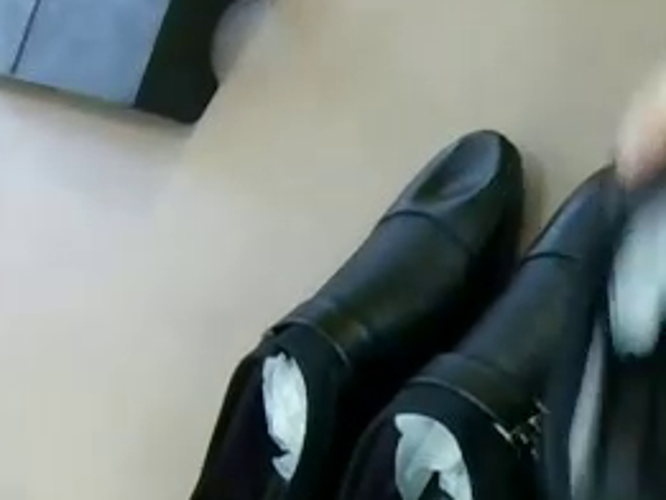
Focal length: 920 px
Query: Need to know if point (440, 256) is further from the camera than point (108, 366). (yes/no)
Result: no
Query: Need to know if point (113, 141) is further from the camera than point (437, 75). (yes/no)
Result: yes
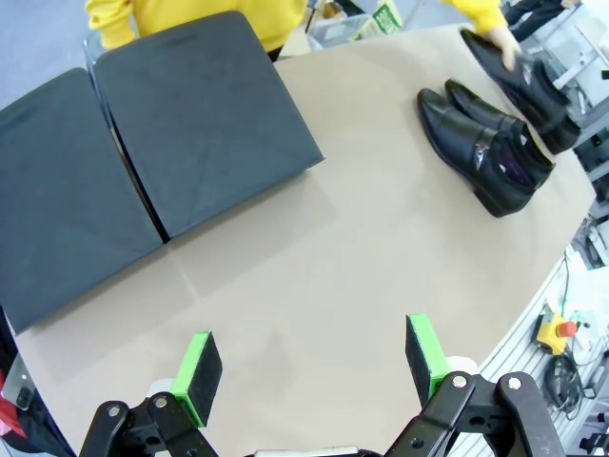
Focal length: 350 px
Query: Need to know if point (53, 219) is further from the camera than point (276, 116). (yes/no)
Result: no
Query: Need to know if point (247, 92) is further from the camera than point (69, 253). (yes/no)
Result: yes
